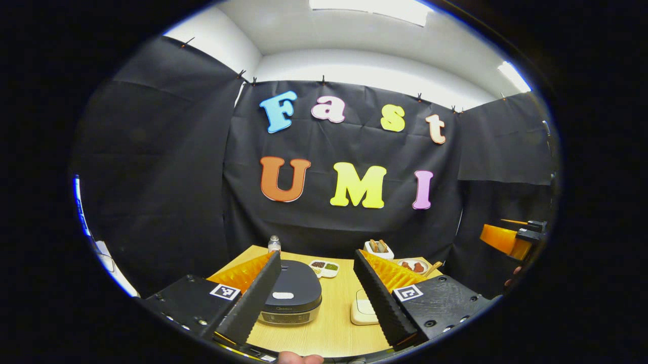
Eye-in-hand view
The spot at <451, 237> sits 0.793 m from the camera.
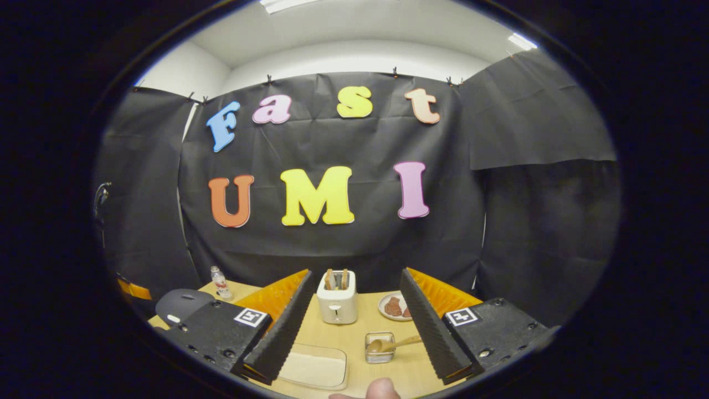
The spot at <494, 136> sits 0.672 m from the camera.
